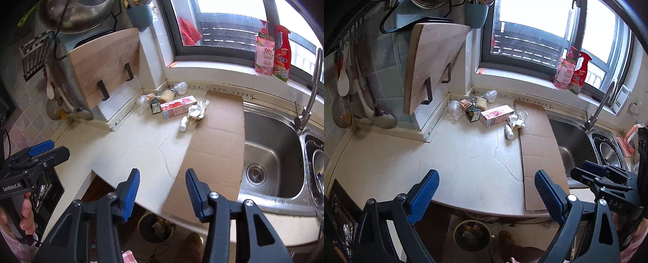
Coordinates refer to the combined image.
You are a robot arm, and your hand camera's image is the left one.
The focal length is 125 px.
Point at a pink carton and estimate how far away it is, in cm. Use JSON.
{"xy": [178, 106], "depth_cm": 42.9}
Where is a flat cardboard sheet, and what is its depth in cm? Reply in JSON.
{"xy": [215, 149], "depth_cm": 31.4}
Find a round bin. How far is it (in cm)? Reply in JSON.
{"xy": [156, 226], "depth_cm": 77.0}
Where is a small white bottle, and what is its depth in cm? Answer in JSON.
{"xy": [183, 123], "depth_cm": 38.2}
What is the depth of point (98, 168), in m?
0.382
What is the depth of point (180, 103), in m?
0.436
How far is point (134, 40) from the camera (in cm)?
36.0
